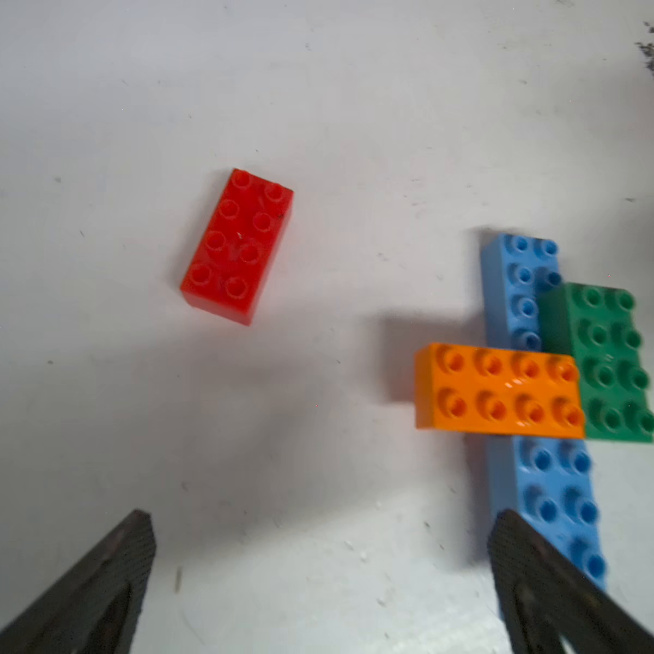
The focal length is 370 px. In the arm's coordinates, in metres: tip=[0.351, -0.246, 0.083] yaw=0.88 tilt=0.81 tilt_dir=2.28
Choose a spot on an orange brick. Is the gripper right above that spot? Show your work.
Orange brick: at (484, 389)
Spot straight below the gripper: (294, 497)
Gap right in the image ≈ 0.072 m
Gap up in the image ≈ 0.039 m
Image right, in the arm's axes = (cos(yaw), sin(yaw)) = (cos(0.88), sin(0.88)) = (0.637, 0.771)
Image up, in the arm's axes = (-sin(yaw), cos(yaw)) = (-0.771, 0.637)
Move = gap right × image right + gap up × image up = 0.072 × (0.637, 0.771) + 0.039 × (-0.771, 0.637) = (0.016, 0.080) m
Goal = tip + move = (0.351, -0.246) + (0.016, 0.080) = (0.367, -0.166) m
Length of the move = √(0.016² + 0.080²) = 0.082 m
Lined up (within 0.02 m)? 0.082 ≥ 0.02, so no
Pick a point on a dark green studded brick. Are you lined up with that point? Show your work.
Dark green studded brick: at (586, 314)
Spot straight below the gripper: (294, 497)
Gap right in the image ≈ 0.125 m
Gap up in the image ≈ 0.071 m
Image right, in the arm's axes = (cos(yaw), sin(yaw)) = (cos(0.88), sin(0.88)) = (0.637, 0.771)
Image up, in the arm's axes = (-sin(yaw), cos(yaw)) = (-0.771, 0.637)
Move = gap right × image right + gap up × image up = 0.125 × (0.637, 0.771) + 0.071 × (-0.771, 0.637) = (0.025, 0.142) m
Goal = tip + move = (0.351, -0.246) + (0.025, 0.142) = (0.376, -0.104) m
Length of the move = √(0.025² + 0.142²) = 0.144 m
Lined up (within 0.02 m)? 0.144 ≥ 0.02, so no
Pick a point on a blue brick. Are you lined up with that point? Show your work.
Blue brick: at (520, 264)
Spot straight below the gripper: (294, 497)
Gap right in the image ≈ 0.109 m
Gap up in the image ≈ 0.099 m
Image right, in the arm's axes = (cos(yaw), sin(yaw)) = (cos(0.88), sin(0.88)) = (0.637, 0.771)
Image up, in the arm's axes = (-sin(yaw), cos(yaw)) = (-0.771, 0.637)
Move = gap right × image right + gap up × image up = 0.109 × (0.637, 0.771) + 0.099 × (-0.771, 0.637) = (-0.007, 0.147) m
Goal = tip + move = (0.351, -0.246) + (-0.007, 0.147) = (0.344, -0.099) m
Length of the move = √((-0.007)² + 0.147²) = 0.147 m
Lined up (within 0.02 m)? 0.147 ≥ 0.02, so no
